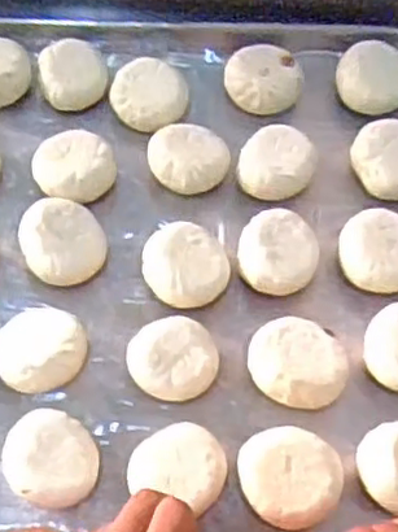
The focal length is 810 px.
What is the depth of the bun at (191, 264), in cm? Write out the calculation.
Edge pixels: (141, 266), (231, 266)
True size ≈ 6.0 cm
Size in pixels = 231 - 141 = 90 px
Distance from the camera = focal length · true size / size in pixels = 810 · 6.0 / 90 = 54.0 cm
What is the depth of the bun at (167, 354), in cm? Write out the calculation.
Edge pixels: (125, 358), (220, 358)
True size ≈ 6.0 cm
Size in pixels = 220 - 125 = 95 px
Distance from the camera = focal length · true size / size in pixels = 810 · 6.0 / 95 = 51.2 cm
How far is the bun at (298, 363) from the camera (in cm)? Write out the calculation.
Edge pixels: (247, 363), (348, 363)
True size ≈ 6.3 cm
Size in pixels = 348 - 247 = 101 px
Distance from the camera = focal length · true size / size in pixels = 810 · 6.3 / 101 = 50.5 cm
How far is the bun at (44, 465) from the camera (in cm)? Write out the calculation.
Edge pixels: (50, 408), (50, 509)
True size ≈ 6.0 cm
Size in pixels = 509 - 408 = 101 px
Distance from the camera = focal length · true size / size in pixels = 810 · 6.0 / 101 = 48.1 cm
